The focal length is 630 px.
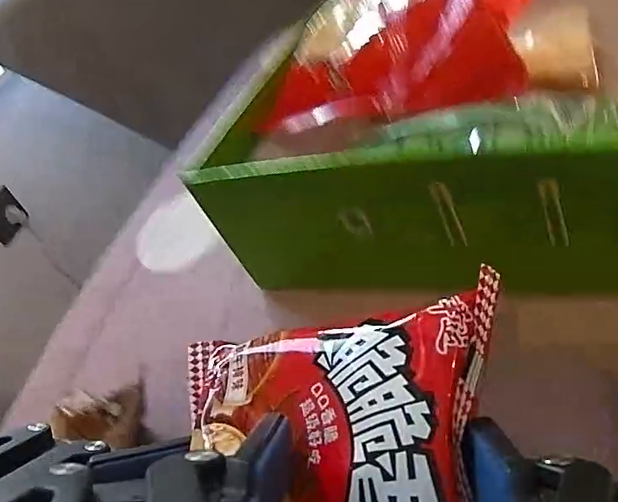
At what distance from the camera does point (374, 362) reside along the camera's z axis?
132 mm

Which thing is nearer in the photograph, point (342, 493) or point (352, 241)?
point (342, 493)

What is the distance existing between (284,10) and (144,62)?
21.7 centimetres

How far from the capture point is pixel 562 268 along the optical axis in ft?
0.657

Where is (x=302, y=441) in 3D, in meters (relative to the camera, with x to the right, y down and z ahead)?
(-0.002, 0.042, 0.133)

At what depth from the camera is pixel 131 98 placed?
842mm

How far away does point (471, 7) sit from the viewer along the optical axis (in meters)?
0.234

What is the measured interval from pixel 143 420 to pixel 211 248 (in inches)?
4.13

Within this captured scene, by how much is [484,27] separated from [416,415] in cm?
17.0

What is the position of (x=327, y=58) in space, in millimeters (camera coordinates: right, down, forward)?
(7, -86, 269)

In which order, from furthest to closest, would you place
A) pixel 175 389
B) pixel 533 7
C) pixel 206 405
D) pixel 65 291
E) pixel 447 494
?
pixel 65 291
pixel 533 7
pixel 175 389
pixel 206 405
pixel 447 494

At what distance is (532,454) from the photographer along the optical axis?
6.95 inches

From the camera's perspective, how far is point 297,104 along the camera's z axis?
27.3cm

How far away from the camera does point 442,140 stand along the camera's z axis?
232mm

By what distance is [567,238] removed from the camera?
189mm

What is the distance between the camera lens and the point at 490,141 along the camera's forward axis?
21.8 cm

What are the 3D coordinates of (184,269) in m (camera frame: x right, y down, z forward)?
(-0.067, 0.010, 0.329)

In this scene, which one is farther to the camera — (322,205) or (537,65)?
(537,65)

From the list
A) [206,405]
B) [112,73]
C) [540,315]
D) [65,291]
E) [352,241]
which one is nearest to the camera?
[206,405]

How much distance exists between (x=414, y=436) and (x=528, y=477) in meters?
0.032

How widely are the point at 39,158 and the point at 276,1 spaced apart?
0.729 meters

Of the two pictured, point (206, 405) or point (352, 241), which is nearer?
point (206, 405)

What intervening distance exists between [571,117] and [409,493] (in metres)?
0.167
